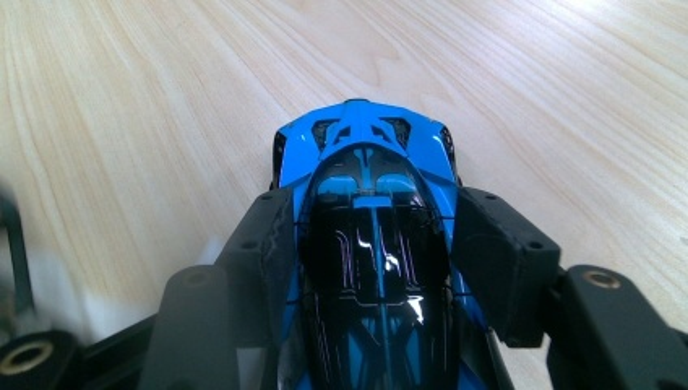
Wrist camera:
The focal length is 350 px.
what's the gap in depth from the glossy blue plastic toy car near <369, 244> to point <33, 80>
[A] 16.1 cm
[B] 9.8 cm
[B]
How far away does point <44, 67> sit from the point where this was shot?
[A] 12.5 cm
[B] 44.0 cm
[C] 28.9 cm
[D] 19.0 cm
[D]
What distance separates point <398, 296> from the camera?
[A] 8.1 cm
[B] 2.1 cm
[C] 5.2 cm
[D] 3.3 cm
[A]
How far away does point <409, 262> sit from the point where this was shot?
[A] 8.6 cm
[B] 5.1 cm
[C] 3.0 cm
[A]
If I drew a straight line from point <409, 262> to point <641, 210>, how long would it be?
[A] 6.7 cm
[B] 11.7 cm
[B]
